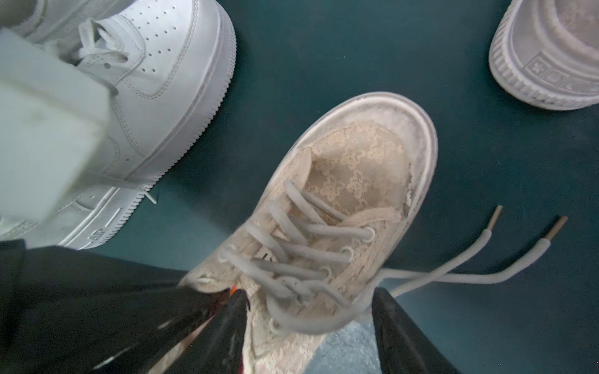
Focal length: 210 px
Prompt: Camera-to-beige shoe at [350, 198] range?
A) 18 mm
B) 36 mm
C) 71 mm
D) 142 mm
Response: D)

Prompt: In which direction and by how much should the end effector translate sideways to align with the beige shoe at [350, 198]?
A) 33 mm left
B) 33 mm right
Response: B)

Prompt: The beige shoe at [350, 198] - up or down from the gripper's centerline in the wrist image?
A) up
B) down
Response: A)

